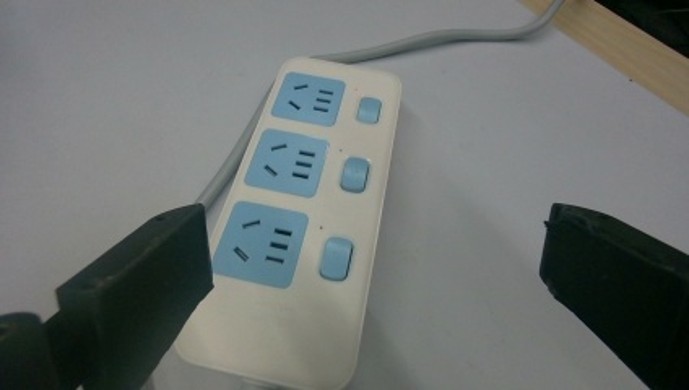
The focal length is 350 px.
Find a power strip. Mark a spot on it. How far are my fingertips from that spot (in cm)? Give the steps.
Where the fingertips would meet: pixel (371, 215), depth ≈ 11.2 cm
Power strip: pixel (272, 330), depth ≈ 13.1 cm
Ahead = object depth - fingertip depth = 13.1 - 11.2 = 1.9 cm
Right of the fingertips ≈ -3.5 cm
Down from the fingertips ≈ 4.4 cm
Straight-line distance = sqrt(ahead^2 + right^2 + down^2) = sqrt(1.9^2 + (-3.5)^2 + 4.4^2) = 5.9 cm
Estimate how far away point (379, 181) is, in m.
0.164
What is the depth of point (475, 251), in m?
0.179
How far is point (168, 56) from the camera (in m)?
0.240
